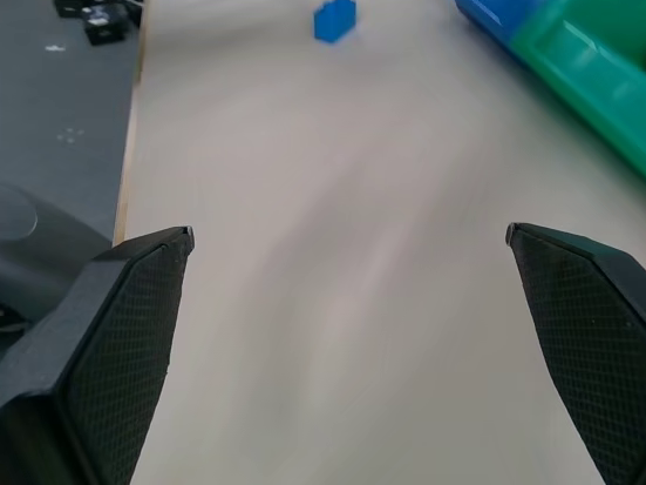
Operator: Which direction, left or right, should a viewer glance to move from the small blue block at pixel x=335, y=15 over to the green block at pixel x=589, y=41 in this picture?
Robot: right
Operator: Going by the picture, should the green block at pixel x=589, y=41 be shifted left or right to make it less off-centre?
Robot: left
